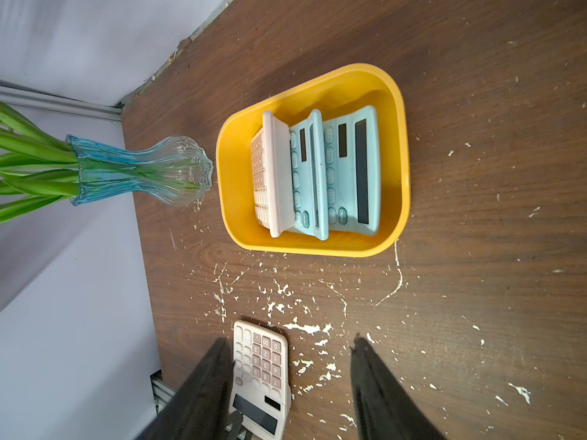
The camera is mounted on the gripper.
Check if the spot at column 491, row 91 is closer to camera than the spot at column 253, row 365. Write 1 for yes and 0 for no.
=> 1
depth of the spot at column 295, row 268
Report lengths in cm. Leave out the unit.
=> 36.2
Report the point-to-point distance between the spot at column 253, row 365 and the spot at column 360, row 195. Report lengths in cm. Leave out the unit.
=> 32.3
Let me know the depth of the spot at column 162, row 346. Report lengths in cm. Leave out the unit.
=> 65.0
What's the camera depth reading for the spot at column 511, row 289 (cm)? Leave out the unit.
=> 22.5
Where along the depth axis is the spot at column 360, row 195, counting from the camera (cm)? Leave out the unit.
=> 25.3
